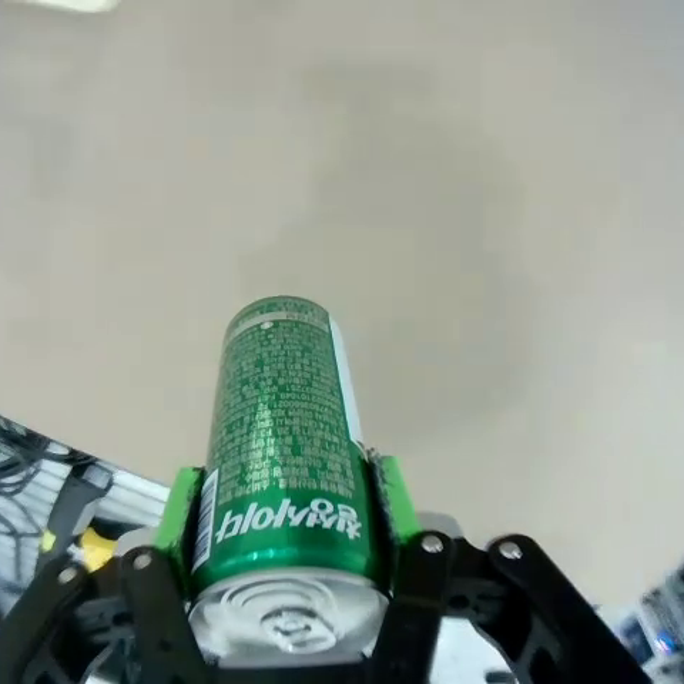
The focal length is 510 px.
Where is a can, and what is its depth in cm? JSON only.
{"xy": [287, 559], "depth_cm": 10.7}
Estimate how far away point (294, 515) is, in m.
0.117
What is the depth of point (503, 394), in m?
0.386
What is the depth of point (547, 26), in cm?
26.1
